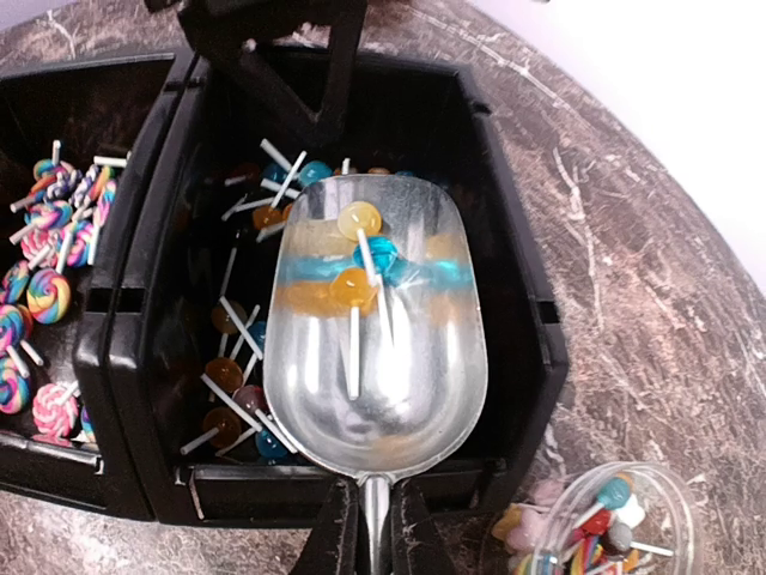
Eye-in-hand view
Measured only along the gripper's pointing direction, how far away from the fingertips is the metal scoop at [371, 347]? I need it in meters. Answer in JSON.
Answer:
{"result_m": 0.029}
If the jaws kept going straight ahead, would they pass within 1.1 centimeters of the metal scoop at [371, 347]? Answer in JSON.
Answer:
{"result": false}
